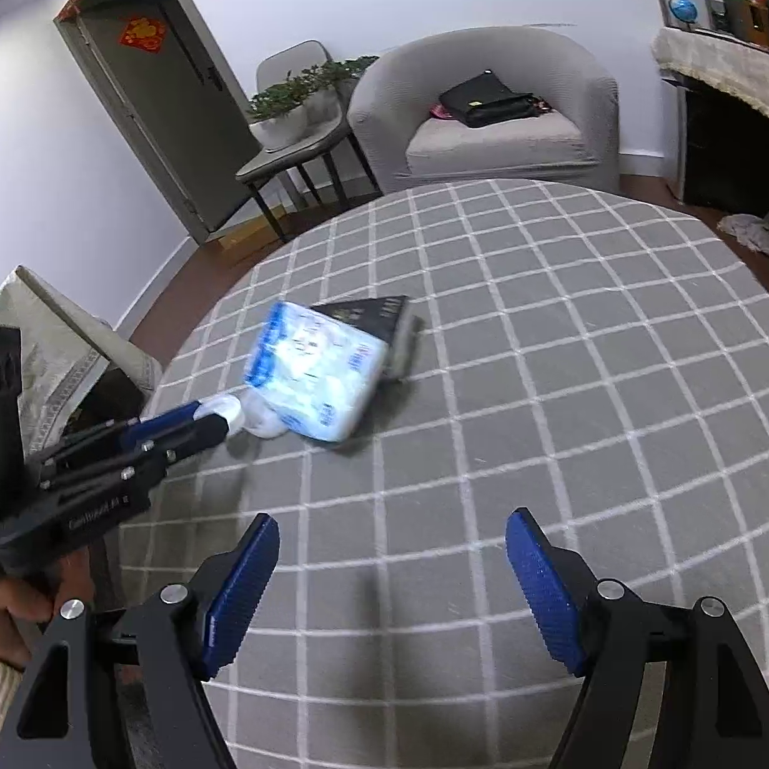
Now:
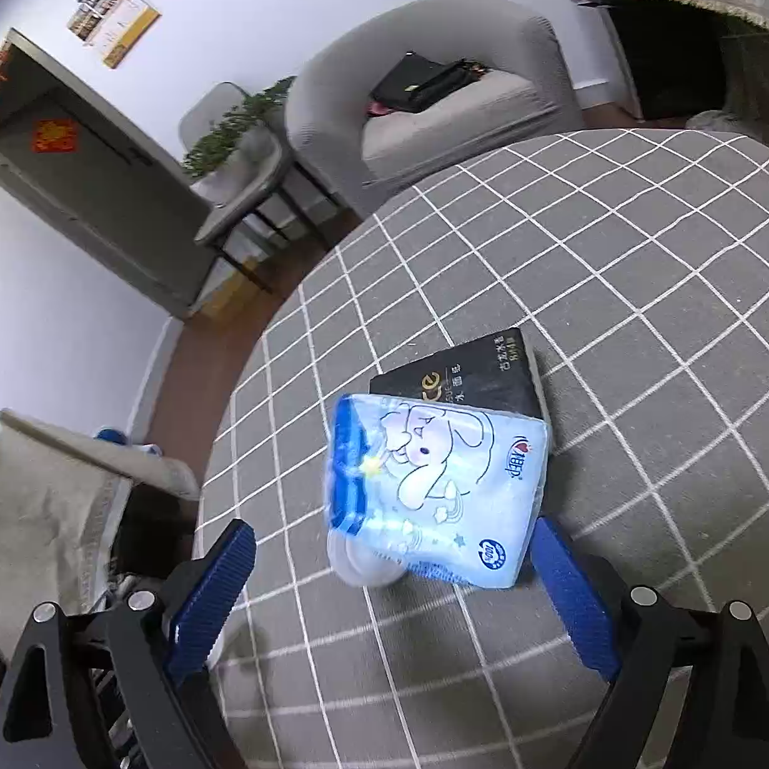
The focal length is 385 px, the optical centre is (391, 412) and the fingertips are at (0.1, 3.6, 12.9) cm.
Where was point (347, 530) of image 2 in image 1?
[255, 385]
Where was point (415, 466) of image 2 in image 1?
[305, 353]
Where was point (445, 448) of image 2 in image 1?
[324, 344]
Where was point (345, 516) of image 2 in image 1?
[257, 376]
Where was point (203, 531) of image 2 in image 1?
[160, 395]
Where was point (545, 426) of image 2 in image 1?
[385, 346]
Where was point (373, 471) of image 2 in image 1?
[281, 351]
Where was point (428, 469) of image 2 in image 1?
[312, 356]
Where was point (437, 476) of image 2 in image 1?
[315, 362]
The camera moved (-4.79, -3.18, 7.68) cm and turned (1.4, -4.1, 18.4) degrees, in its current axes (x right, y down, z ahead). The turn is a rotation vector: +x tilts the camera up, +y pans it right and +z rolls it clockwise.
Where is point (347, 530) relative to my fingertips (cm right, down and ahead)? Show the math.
In image 1: (255, 385)
Lens distortion: small
Without the rotation = (255, 385) rotated by (-1.4, 4.1, -18.4) degrees = (285, 434)
Parallax in y = 434 - 530 = -96 px
Pixels from centre = 434 - 412 = 22 px
Depth = (focal length * move down - pixels from centre * move ahead) / parallax = (385 * (-3.18) - 22 * 7.68) / (-96) = (-1224.3 - 168.96) / (-96) = -1393.26 / (-96) = 14.5 cm
Right of the camera ~ -1.7 cm
Down from the camera ~ 4.6 cm
From the fingertips = (right, down, depth) - fingertips = (-1.7, 4.6, 14.5) - (0.1, 3.6, 12.9) = (-1.8, 1.0, 1.6) cm
Would the fingertips close on that exact spot? maybe
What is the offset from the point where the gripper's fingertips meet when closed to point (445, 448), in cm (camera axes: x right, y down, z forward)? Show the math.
In image 1: (324, 344)
Lens distortion: small
Without the rotation = (324, 344) rotated by (-1.4, 4.1, -18.4) degrees = (336, 374)
Parallax in x = 336 - 445 = -109 px
Pixels from centre = 336 - 391 = -55 px
Depth = (focal length * move right - pixels from centre * move ahead) / parallax = (385 * (-4.79) - (-55) * 7.68) / (-109) = (-1844.15 - (-422.4)) / (-109) = -1421.75 / (-109) = 13.0 cm
Right of the camera = (x - centre x) * depth / focal length = (445 - 391) * 13.0 / 385 = 1.8 cm
Down from the camera = (y - centre y) * depth / focal length = (448 - 412) * 13.0 / 385 = 1.2 cm
From the fingertips = (right, down, depth) - fingertips = (1.8, 1.2, 13.0) - (0.1, 3.6, 12.9) = (1.7, -2.4, 0.1) cm
Would the fingertips close on that exact spot? no
